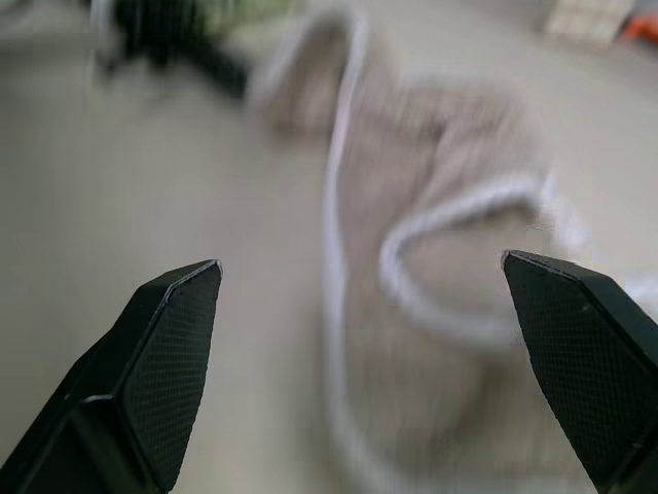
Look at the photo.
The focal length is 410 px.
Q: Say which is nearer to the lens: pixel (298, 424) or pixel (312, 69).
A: pixel (298, 424)
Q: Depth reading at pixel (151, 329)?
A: 6.5 centimetres
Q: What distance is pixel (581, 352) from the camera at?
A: 7.2 centimetres
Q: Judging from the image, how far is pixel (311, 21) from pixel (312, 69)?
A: 2.7 centimetres
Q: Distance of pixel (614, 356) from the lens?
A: 6.4 centimetres
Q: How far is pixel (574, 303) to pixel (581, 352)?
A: 0.9 centimetres
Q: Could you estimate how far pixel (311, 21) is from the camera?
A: 23.6 centimetres
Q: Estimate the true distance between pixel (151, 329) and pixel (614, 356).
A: 7.4 centimetres
